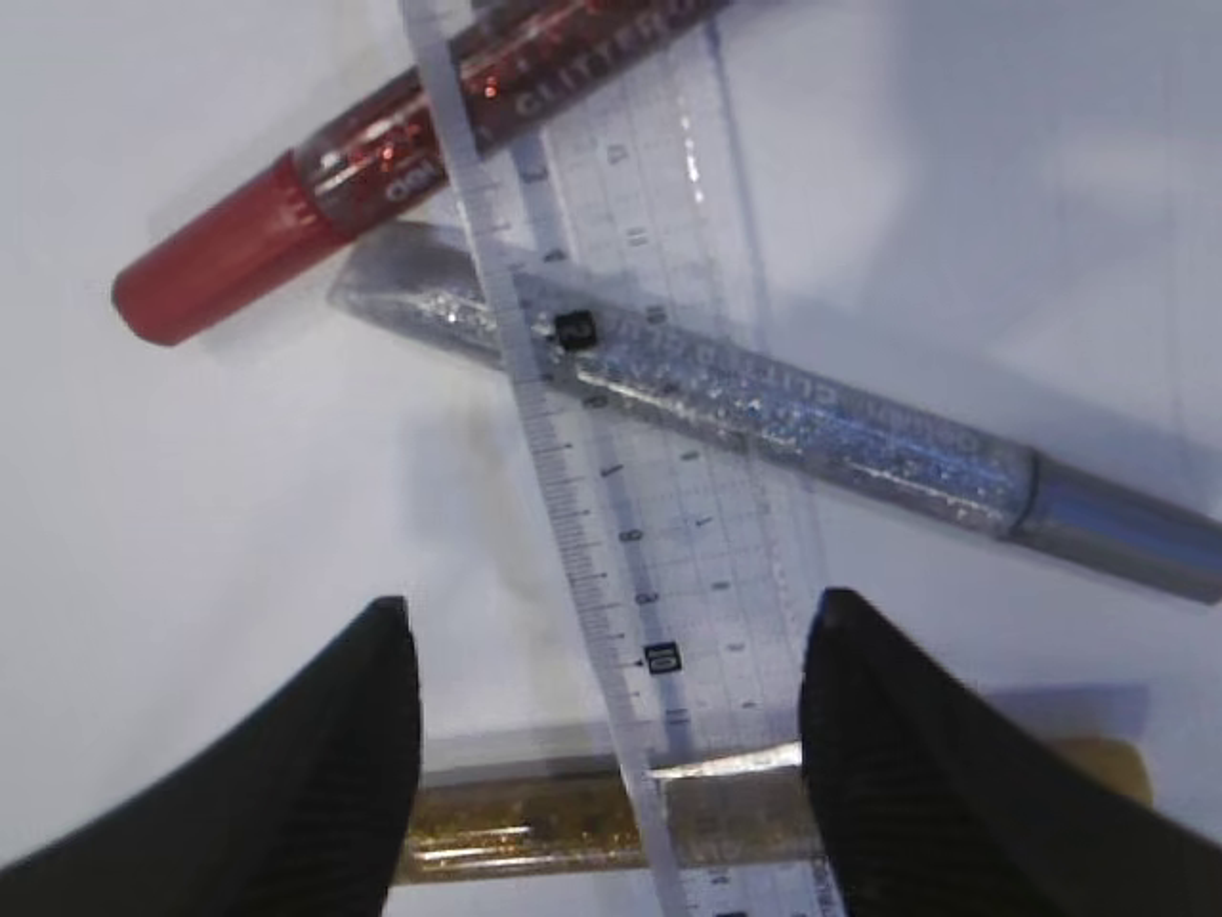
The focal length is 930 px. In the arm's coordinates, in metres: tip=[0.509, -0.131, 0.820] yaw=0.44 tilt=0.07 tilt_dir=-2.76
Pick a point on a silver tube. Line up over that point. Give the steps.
Silver tube: at (409, 281)
Where the gripper would land: (614, 517)
Offset right in the picture ≈ -0.028 m
Offset up in the picture ≈ 0.039 m
Picture right, in the arm's axes = (cos(yaw), sin(yaw)) = (cos(0.44), sin(0.44)) = (0.905, 0.426)
Picture up, in the arm's axes = (-sin(yaw), cos(yaw)) = (-0.426, 0.905)
Move = offset right × picture right + offset up × picture up = -0.028 × (0.905, 0.426) + 0.039 × (-0.426, 0.905) = (-0.042, 0.023) m
Target = tip + move = (0.509, -0.131) + (-0.042, 0.023) = (0.467, -0.108) m
Length of the move = √((-0.042)² + 0.023²) = 0.048 m
Lined up before the move (within 0.02 m)? 0.048 ≥ 0.02, so no
